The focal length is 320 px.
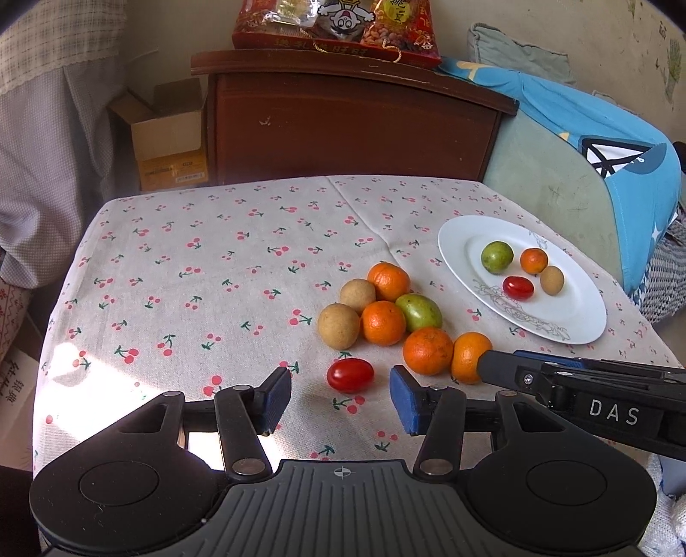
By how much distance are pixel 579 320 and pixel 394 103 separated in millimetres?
352

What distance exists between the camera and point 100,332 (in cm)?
17.4

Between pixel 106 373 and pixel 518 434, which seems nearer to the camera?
pixel 518 434

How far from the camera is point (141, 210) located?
0.956 ft

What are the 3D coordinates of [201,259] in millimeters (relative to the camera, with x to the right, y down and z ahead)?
(-118, -30, 246)

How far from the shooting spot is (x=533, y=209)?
1.404 ft

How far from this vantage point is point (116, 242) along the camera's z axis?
247 millimetres

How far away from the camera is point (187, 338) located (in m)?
0.188

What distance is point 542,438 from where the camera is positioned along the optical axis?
6.1 cm

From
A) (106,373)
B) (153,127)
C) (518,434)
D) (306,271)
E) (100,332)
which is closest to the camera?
(518,434)

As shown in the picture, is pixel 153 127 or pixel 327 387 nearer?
pixel 327 387

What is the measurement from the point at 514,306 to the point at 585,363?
115 mm

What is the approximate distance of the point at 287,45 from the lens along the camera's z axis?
17.46 inches

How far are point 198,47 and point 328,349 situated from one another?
2.483 ft

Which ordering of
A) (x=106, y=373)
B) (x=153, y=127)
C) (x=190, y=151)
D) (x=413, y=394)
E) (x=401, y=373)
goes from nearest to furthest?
(x=413, y=394)
(x=401, y=373)
(x=106, y=373)
(x=153, y=127)
(x=190, y=151)

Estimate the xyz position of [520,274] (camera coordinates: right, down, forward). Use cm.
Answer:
(18.1, -2.2, 29.3)

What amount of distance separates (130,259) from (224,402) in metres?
0.220

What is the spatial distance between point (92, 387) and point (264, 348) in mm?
116

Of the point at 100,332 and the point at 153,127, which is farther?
the point at 153,127

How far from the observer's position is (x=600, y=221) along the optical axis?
0.317 meters

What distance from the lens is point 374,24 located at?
425mm

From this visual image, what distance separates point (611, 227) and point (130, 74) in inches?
38.02

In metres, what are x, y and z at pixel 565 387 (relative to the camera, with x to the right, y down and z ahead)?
(0.083, 0.034, 0.096)
